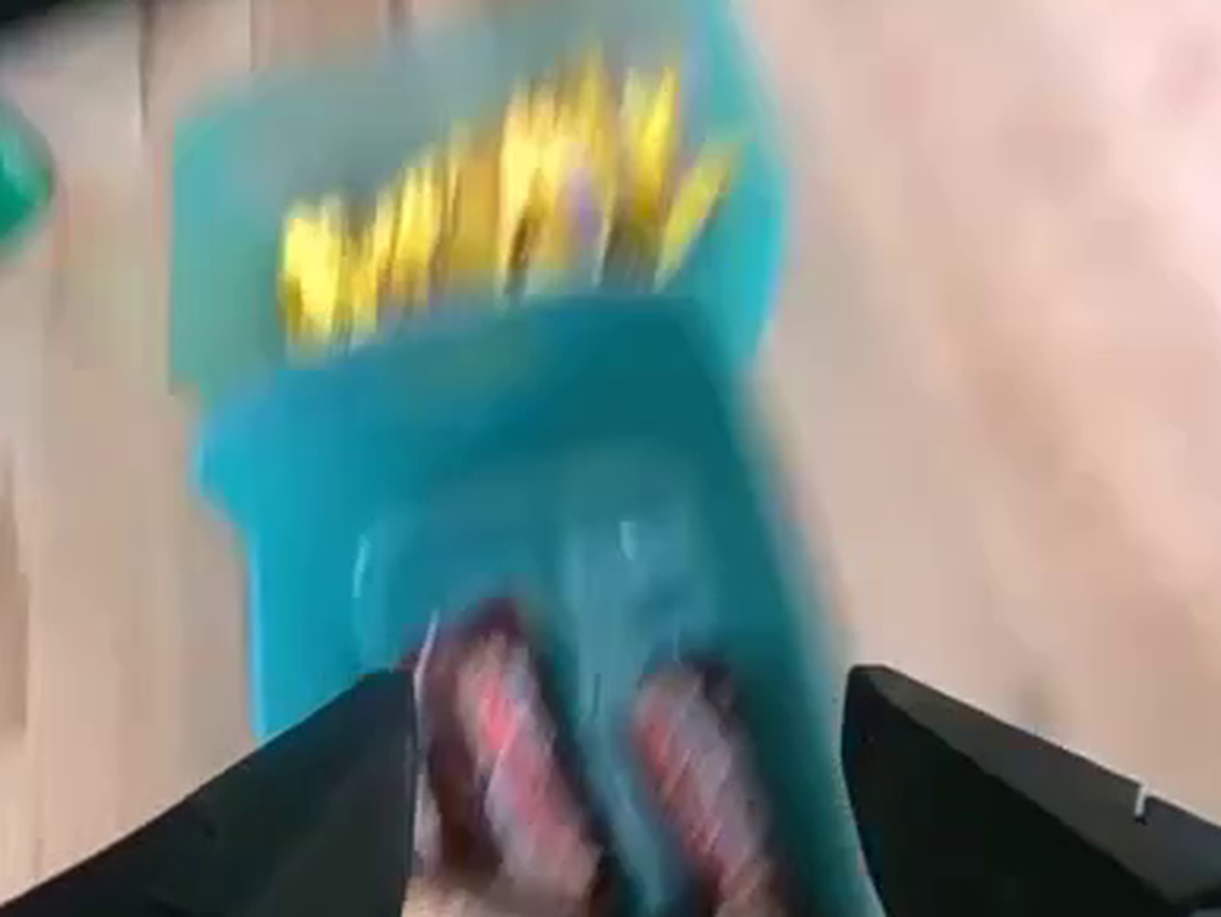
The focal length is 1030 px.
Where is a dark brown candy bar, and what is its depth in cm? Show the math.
Pixel: (700, 776)
Edge pixels: (679, 845), (770, 820)
Apparent size = sqrt((770 - 679)**2 + (845 - 820)**2) = 94 px
Actual size ~ 2.5 cm
Depth = focal length * actual size / apparent size = 1030 * 2.5 / 94 = 27.4 cm
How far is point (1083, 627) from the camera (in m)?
0.277
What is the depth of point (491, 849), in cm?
27.5
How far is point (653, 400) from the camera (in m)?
0.293
